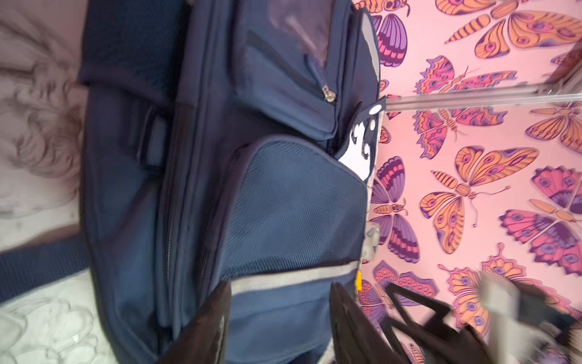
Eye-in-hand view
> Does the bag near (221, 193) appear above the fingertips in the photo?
Yes.
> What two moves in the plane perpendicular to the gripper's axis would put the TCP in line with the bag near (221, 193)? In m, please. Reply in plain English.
Aligning the claw with the bag near (221, 193) in the gripper frame takes 0.036 metres left and 0.021 metres up.
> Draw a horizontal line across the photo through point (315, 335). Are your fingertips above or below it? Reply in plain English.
The fingertips appear above point (315, 335) in the photo.
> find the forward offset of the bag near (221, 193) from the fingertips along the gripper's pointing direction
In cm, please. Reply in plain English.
The along-axis distance from the fingertips to the bag near (221, 193) works out to 5.0 centimetres.
